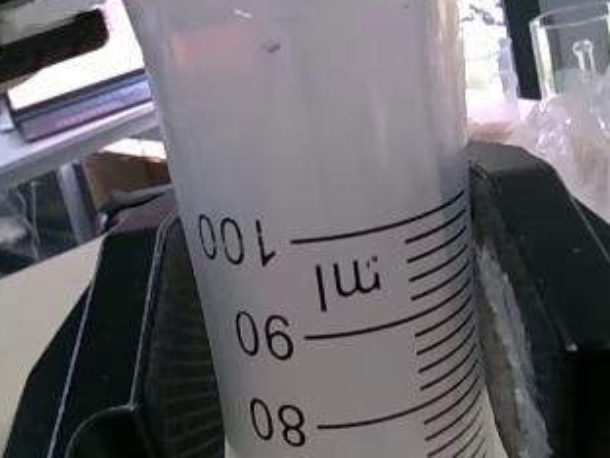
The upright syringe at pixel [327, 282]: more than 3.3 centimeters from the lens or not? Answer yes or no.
yes
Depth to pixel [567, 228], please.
7.3 centimeters
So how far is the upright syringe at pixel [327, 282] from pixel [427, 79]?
2.1 centimeters
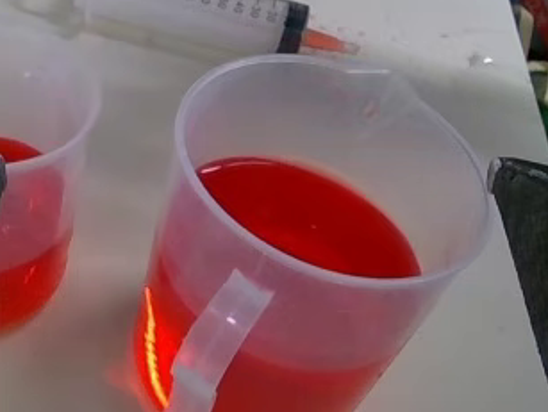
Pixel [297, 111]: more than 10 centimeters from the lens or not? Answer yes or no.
yes
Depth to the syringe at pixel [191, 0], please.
37.9 centimeters
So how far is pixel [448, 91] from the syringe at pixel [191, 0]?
17.0 centimeters
